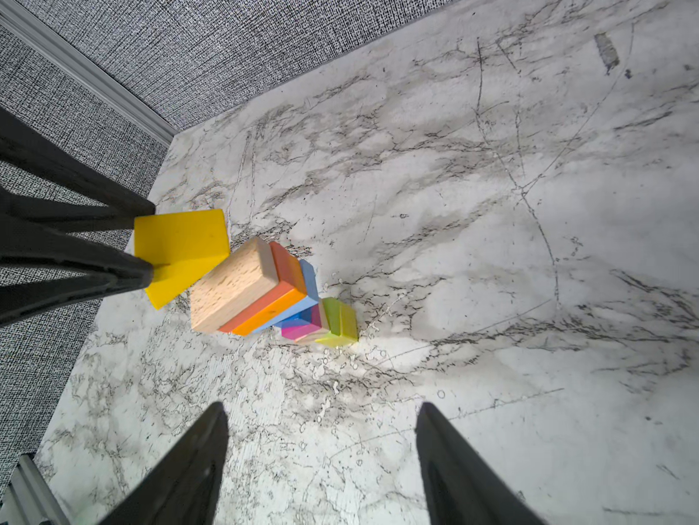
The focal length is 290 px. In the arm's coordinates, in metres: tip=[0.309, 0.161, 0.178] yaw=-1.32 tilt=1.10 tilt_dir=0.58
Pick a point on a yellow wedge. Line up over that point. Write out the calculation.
Yellow wedge: at (182, 241)
Where the gripper would land: (441, 427)
Offset right in the picture: about -0.059 m
Offset up in the picture: about 0.071 m
Picture right, in the arm's axes = (cos(yaw), sin(yaw)) = (cos(-1.32), sin(-1.32)) = (0.248, -0.969)
Picture up, in the arm's axes = (-sin(yaw), cos(yaw)) = (0.969, 0.248)
Move = offset right * picture right + offset up * picture up = -0.059 * (0.248, -0.969) + 0.071 * (0.969, 0.248) = (0.054, 0.075) m
Target = tip + move = (0.309, 0.161) + (0.054, 0.075) = (0.363, 0.236) m
Length of the move = sqrt(0.054^2 + 0.075^2) = 0.092 m
Lined up before the move (within 0.02 m)? 0.092 >= 0.02, so no
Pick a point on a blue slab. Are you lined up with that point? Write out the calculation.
Blue slab: at (309, 281)
Where the gripper would land: (441, 427)
Offset right in the picture: about -0.048 m
Offset up in the picture: about 0.083 m
Picture right, in the arm's axes = (cos(yaw), sin(yaw)) = (cos(-1.32), sin(-1.32)) = (0.248, -0.969)
Picture up, in the arm's axes = (-sin(yaw), cos(yaw)) = (0.969, 0.248)
Move = offset right * picture right + offset up * picture up = -0.048 * (0.248, -0.969) + 0.083 * (0.969, 0.248) = (0.069, 0.067) m
Target = tip + move = (0.309, 0.161) + (0.069, 0.067) = (0.378, 0.228) m
Length of the move = sqrt(0.069^2 + 0.067^2) = 0.096 m
Lined up (within 0.02 m)? 0.096 >= 0.02, so no
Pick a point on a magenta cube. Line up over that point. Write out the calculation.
Magenta cube: at (300, 329)
Where the gripper would land: (441, 427)
Offset right in the picture: about -0.074 m
Offset up in the picture: about 0.062 m
Picture right, in the arm's axes = (cos(yaw), sin(yaw)) = (cos(-1.32), sin(-1.32)) = (0.248, -0.969)
Picture up, in the arm's axes = (-sin(yaw), cos(yaw)) = (0.969, 0.248)
Move = offset right * picture right + offset up * picture up = -0.074 * (0.248, -0.969) + 0.062 * (0.969, 0.248) = (0.042, 0.087) m
Target = tip + move = (0.309, 0.161) + (0.042, 0.087) = (0.351, 0.248) m
Length of the move = sqrt(0.042^2 + 0.087^2) = 0.097 m
Lined up before the move (within 0.02 m)? 0.097 >= 0.02, so no
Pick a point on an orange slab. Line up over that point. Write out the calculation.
Orange slab: at (274, 305)
Where the gripper would land: (441, 427)
Offset right in the picture: about -0.061 m
Offset up in the picture: about 0.063 m
Picture right, in the arm's axes = (cos(yaw), sin(yaw)) = (cos(-1.32), sin(-1.32)) = (0.248, -0.969)
Picture up, in the arm's axes = (-sin(yaw), cos(yaw)) = (0.969, 0.248)
Move = offset right * picture right + offset up * picture up = -0.061 * (0.248, -0.969) + 0.063 * (0.969, 0.248) = (0.046, 0.075) m
Target = tip + move = (0.309, 0.161) + (0.046, 0.075) = (0.355, 0.236) m
Length of the move = sqrt(0.046^2 + 0.075^2) = 0.088 m
Lined up before the move (within 0.02 m)? 0.088 >= 0.02, so no
